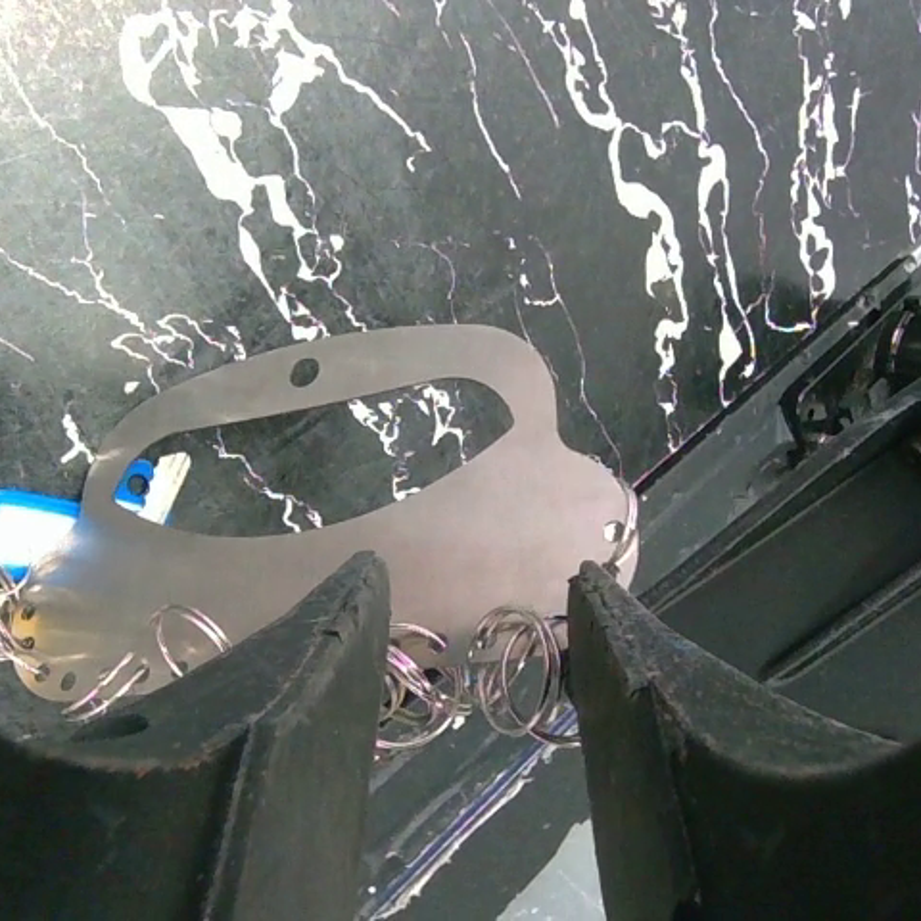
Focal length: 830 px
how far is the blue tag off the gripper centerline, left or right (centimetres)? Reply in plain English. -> About 11.3 cm left, I think.
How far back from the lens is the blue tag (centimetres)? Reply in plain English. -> The camera is 20.1 cm from the blue tag.
